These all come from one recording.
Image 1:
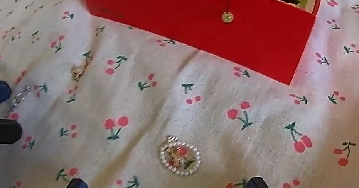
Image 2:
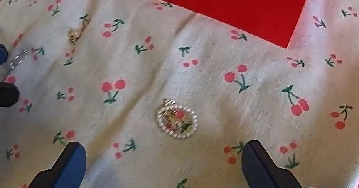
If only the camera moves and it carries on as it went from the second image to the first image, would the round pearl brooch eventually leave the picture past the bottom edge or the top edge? the bottom edge
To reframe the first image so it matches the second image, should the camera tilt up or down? down
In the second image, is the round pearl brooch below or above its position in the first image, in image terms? above
